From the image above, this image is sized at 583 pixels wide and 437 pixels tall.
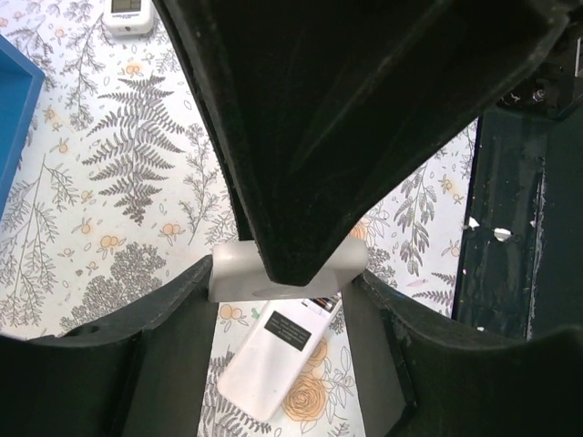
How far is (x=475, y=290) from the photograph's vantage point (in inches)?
12.64

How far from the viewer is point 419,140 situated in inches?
2.98

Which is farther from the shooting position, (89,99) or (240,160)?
(89,99)

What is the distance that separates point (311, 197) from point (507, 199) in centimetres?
33.0

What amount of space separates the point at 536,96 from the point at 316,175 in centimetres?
38.5

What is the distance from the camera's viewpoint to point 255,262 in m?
0.100

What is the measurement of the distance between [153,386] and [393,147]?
7.1 cm

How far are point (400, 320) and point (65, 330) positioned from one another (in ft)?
1.099

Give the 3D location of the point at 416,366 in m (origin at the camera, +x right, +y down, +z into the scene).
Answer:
(0.025, 0.027, 0.066)

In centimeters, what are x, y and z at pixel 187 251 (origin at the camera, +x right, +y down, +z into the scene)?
(-9.0, 2.8, 33.1)

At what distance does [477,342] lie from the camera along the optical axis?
0.205ft

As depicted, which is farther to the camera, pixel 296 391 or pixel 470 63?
pixel 296 391

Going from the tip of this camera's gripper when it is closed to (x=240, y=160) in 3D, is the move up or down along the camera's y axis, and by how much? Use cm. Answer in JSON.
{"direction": "up", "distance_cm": 2.9}

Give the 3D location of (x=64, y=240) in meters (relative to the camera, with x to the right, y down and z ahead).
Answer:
(-0.208, 0.018, 0.335)

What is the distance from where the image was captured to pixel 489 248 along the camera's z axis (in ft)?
1.078

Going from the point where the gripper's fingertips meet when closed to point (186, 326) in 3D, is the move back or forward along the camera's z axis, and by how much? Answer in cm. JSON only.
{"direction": "back", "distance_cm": 5.3}

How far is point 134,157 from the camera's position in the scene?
35.0cm

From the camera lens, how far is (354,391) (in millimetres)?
304

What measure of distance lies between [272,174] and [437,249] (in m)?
0.294

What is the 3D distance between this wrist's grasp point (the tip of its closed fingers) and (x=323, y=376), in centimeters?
19.9

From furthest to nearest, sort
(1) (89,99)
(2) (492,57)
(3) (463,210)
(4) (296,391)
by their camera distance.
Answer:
(1) (89,99) → (3) (463,210) → (4) (296,391) → (2) (492,57)

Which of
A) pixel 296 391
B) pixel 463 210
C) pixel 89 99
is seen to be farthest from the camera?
pixel 89 99

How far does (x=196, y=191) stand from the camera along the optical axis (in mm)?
342

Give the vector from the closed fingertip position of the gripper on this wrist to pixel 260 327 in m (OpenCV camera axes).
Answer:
(-0.019, 0.070, 0.150)

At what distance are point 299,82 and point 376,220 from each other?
0.285m

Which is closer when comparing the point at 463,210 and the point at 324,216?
the point at 324,216

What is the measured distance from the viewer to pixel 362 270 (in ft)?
0.380
